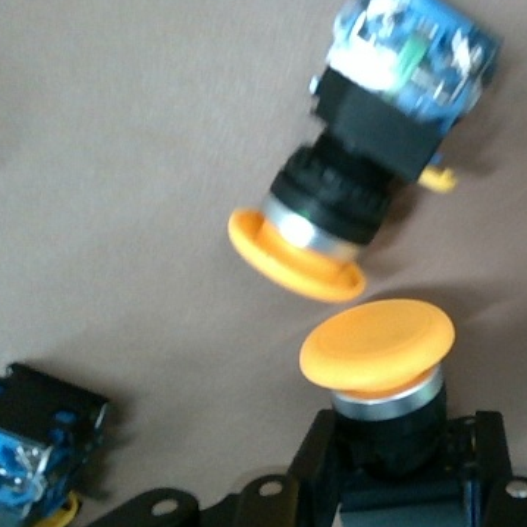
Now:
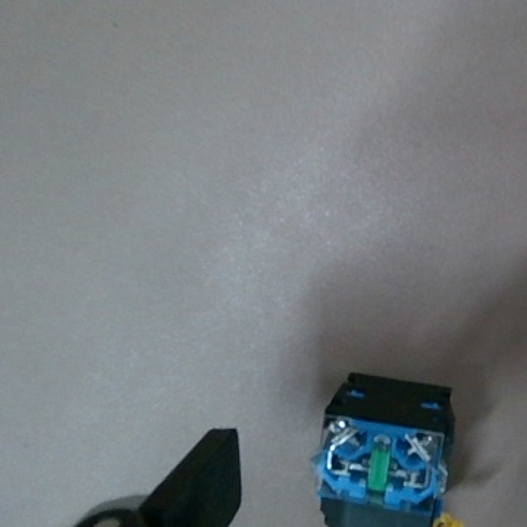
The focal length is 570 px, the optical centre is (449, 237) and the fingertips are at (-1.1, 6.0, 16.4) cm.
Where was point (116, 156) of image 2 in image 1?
out of view
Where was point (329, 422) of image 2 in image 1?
out of view
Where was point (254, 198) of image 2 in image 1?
out of view
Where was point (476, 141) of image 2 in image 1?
out of view
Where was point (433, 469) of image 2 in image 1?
[467, 87]
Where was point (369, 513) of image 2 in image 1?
[373, 107]
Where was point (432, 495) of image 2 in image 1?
[452, 116]
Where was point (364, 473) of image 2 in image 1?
[391, 57]
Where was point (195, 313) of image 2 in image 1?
out of view
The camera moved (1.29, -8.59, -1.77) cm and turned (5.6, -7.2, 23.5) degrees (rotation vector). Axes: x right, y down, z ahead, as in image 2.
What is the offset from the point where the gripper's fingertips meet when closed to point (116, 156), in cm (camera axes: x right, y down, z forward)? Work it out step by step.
Match in image 1: out of view, so can't triangulate
Estimated depth ≈ 17.3 cm
Right of the camera = (x - centre x) * depth / focal length = (116 - 449) * 17.3 / 570 = -10.1 cm
Down from the camera = (y - centre y) * depth / focal length = (156 - 237) * 17.3 / 570 = -2.5 cm
Offset = (right, down, depth) - fingertips = (-10.1, -2.5, 17.3) - (-1.1, 6.0, 16.4) = (-9.0, -8.5, 0.9) cm
Between the fingers? no
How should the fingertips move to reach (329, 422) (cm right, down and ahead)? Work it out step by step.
Match in image 1: out of view, so can't triangulate
Estimated depth ≈ 15.2 cm
Right of the camera = (x - centre x) * depth / focal length = (329 - 449) * 15.2 / 570 = -3.2 cm
Down from the camera = (y - centre y) * depth / focal length = (422 - 237) * 15.2 / 570 = 4.9 cm
Offset = (right, down, depth) - fingertips = (-3.2, 4.9, 15.2) - (-1.1, 6.0, 16.4) = (-2.1, -1.1, -1.2) cm
Between the fingers? maybe
